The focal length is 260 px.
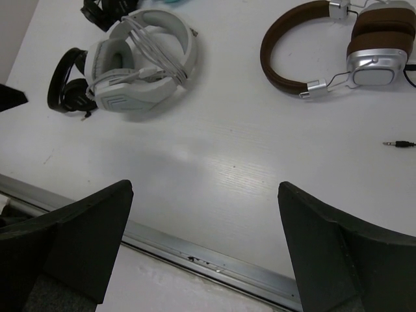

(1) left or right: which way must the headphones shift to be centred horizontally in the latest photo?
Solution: Left.
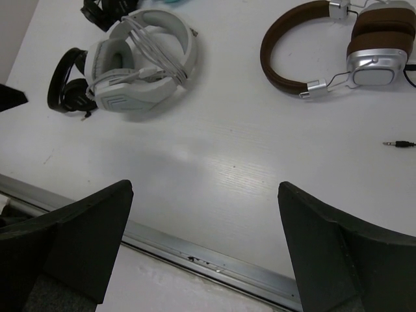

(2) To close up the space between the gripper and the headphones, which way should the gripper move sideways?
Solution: Right.
